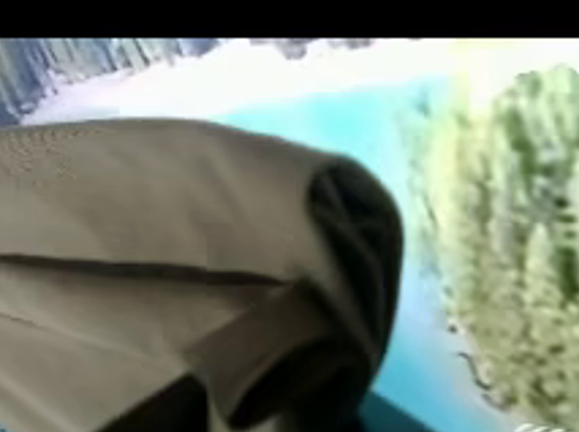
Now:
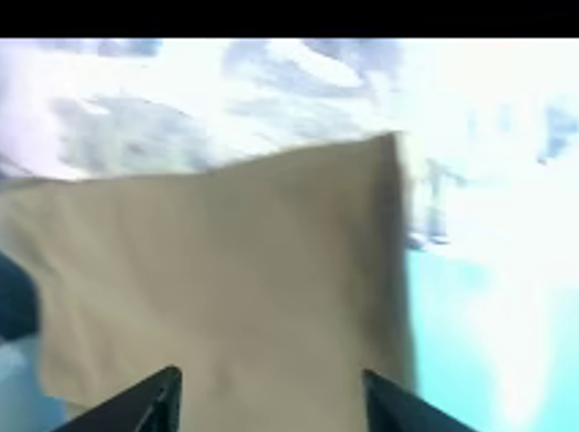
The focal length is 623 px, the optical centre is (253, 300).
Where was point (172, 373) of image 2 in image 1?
on the gripper
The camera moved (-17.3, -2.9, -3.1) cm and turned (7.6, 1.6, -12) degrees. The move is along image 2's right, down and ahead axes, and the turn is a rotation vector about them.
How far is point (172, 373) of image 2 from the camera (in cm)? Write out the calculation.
In image 1: it moves with the camera, so can't triangulate
Estimated depth ≈ 16.0 cm
